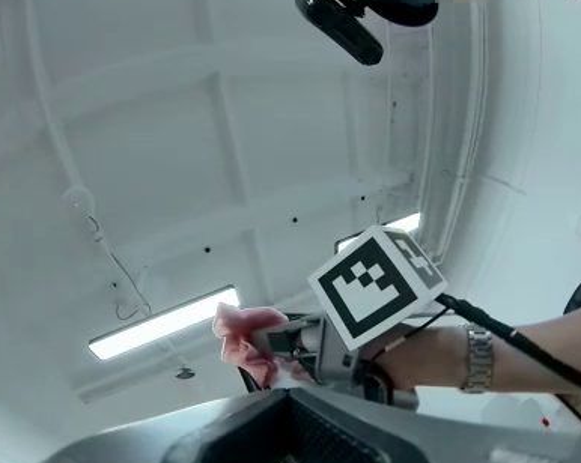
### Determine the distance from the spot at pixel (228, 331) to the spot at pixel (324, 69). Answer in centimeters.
284.3 cm

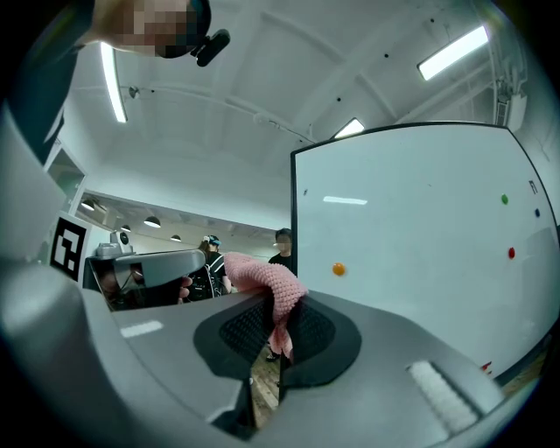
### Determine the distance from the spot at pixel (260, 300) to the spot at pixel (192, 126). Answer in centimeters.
334.7 cm

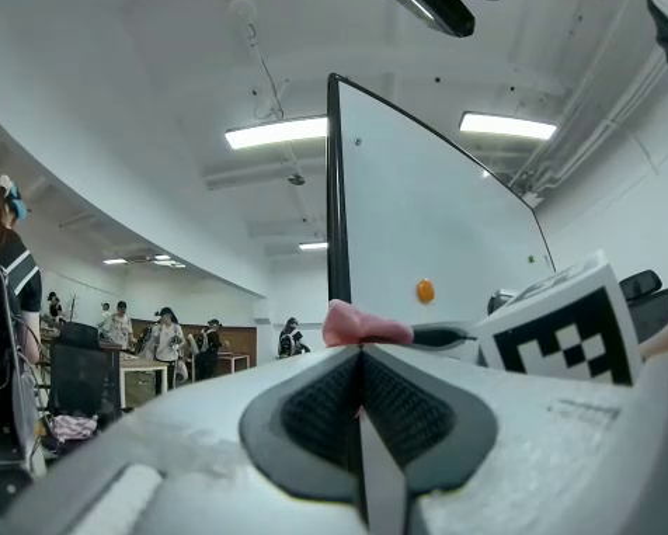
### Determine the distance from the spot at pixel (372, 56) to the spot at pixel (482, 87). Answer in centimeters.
144.3 cm

